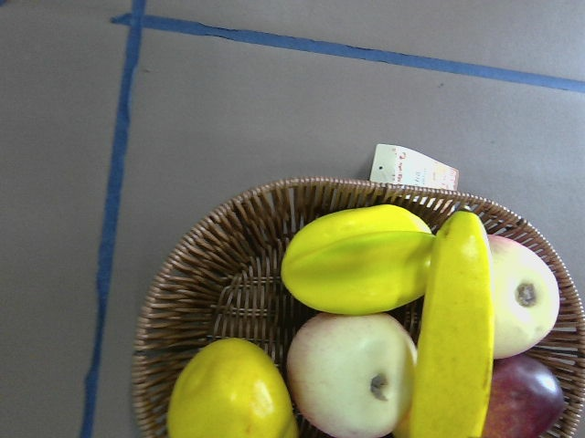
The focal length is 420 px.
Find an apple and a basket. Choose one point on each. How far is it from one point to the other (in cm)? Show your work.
Apple: at (526, 297), depth: about 25.7 cm
Basket: at (216, 289), depth: about 29.0 cm
Difference in the image plane: about 19.5 cm
Depth difference = 29.0 - 25.7 = 3.3 cm
Distance = sqrt(difference in the image plane^2 + depth difference^2) = sqrt(19.5^2 + 3.3^2) = 19.8 cm
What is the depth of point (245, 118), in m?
0.32
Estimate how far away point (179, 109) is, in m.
0.31
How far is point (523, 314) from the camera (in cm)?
25.6
